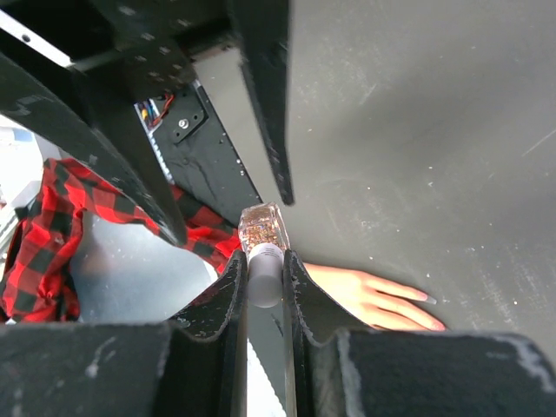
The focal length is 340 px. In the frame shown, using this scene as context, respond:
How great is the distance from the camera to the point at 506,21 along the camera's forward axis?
30.8 centimetres

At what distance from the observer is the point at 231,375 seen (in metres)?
0.068

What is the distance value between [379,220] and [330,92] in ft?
0.513

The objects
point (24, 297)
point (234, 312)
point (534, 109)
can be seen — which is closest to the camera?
point (234, 312)

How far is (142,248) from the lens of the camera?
0.553 metres

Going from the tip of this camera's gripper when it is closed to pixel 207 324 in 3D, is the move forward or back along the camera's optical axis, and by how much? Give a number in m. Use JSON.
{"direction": "back", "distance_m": 0.074}

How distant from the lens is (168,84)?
16.6cm

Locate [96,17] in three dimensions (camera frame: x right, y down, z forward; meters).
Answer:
(-0.058, -0.062, 0.108)

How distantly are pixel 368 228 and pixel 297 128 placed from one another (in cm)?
14.8

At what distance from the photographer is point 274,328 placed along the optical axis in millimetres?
442

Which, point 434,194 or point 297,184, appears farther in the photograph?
point 297,184

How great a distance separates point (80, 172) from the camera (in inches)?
20.31

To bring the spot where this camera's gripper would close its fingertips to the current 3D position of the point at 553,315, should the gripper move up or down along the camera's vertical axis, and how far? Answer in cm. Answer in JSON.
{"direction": "down", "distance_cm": 7.5}

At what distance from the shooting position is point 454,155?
1.100 feet

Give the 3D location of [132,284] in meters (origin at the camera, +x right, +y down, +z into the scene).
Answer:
(-0.246, 0.124, 0.573)

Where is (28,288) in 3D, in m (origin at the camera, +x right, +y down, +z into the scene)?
(-0.427, 0.132, 0.575)

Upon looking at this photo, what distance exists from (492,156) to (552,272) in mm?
117

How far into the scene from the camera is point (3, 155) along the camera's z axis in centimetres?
66.6

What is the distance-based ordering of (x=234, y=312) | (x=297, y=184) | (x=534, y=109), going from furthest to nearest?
(x=297, y=184) > (x=534, y=109) > (x=234, y=312)

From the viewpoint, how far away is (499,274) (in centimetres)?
32.4

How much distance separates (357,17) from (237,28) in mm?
324

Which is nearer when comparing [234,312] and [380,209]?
[234,312]

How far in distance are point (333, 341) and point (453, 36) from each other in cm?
38.1

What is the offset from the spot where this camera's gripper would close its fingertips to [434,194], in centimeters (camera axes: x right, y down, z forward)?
(16.4, -3.8, 19.8)

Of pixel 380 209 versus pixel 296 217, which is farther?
pixel 296 217

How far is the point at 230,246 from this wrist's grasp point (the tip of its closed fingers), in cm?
26.9

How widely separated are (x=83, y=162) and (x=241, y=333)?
0.311 feet
